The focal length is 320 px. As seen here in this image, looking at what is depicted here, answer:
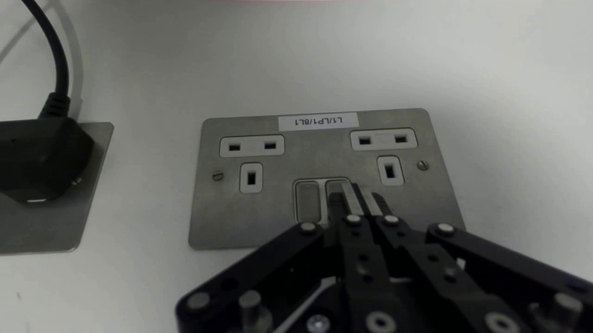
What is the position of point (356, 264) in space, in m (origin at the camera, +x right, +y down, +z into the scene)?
(0.019, 0.029, 0.093)

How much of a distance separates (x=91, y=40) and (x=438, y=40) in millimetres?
271

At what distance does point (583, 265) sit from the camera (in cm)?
16.0

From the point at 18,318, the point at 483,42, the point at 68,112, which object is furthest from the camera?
the point at 483,42

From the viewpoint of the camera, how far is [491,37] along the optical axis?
24.1 centimetres

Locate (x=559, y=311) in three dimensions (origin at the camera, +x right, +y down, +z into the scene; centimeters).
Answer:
(7.2, 3.9, 8.6)

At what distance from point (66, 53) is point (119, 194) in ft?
0.466

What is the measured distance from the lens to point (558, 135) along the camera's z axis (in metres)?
0.197

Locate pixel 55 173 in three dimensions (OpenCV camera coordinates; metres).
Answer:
(-0.130, 0.004, 0.175)

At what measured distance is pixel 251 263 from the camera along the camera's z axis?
0.326ft

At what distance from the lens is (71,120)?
187mm

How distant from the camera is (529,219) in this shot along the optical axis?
171 millimetres

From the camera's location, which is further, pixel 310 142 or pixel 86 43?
pixel 86 43

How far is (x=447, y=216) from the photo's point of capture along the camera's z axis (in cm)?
17.2

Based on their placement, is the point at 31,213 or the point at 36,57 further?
the point at 36,57

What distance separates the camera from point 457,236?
0.116m

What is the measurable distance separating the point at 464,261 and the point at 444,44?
188 millimetres

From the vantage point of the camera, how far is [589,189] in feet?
0.586

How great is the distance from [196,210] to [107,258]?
5.1 cm

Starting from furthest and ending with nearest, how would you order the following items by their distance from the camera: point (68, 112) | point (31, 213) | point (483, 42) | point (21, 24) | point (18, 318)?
point (21, 24) > point (483, 42) > point (68, 112) > point (31, 213) > point (18, 318)

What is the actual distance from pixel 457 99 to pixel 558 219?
0.091 m

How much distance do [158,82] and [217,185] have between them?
99mm

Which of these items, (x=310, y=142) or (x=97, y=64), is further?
(x=97, y=64)
